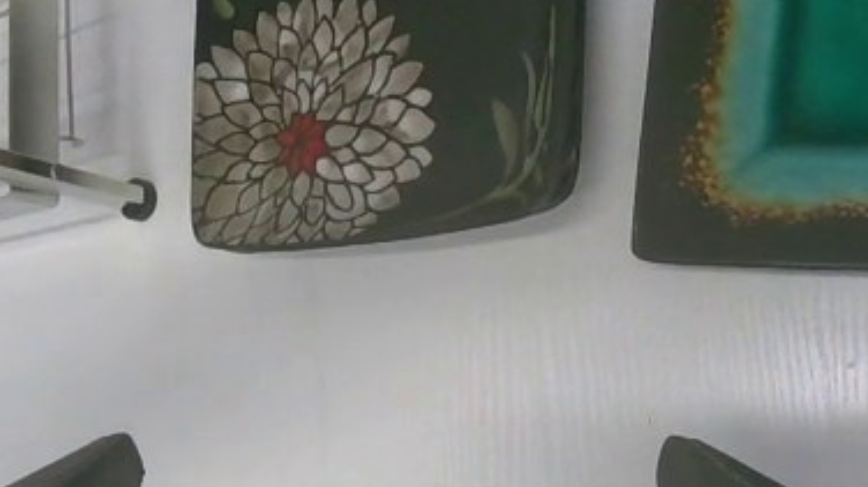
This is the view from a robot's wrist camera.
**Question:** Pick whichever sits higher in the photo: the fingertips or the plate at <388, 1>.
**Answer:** the plate at <388, 1>

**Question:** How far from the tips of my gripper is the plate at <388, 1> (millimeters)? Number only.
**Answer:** 301

